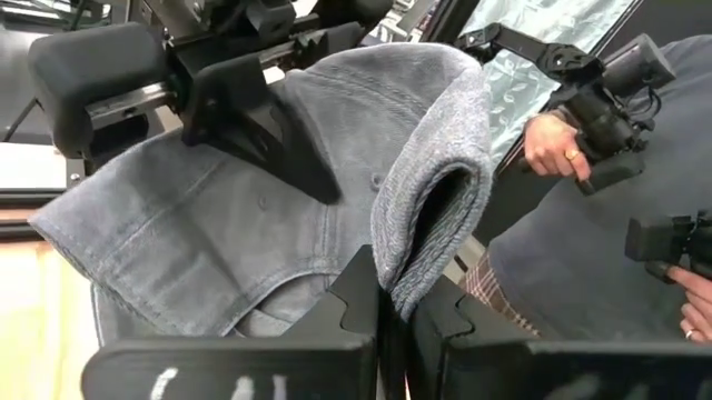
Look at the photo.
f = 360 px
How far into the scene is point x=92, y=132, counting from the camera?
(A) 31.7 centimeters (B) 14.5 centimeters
(B)
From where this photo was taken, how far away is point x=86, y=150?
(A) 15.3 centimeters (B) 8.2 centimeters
(A)
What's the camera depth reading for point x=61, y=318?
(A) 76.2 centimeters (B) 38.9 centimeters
(B)
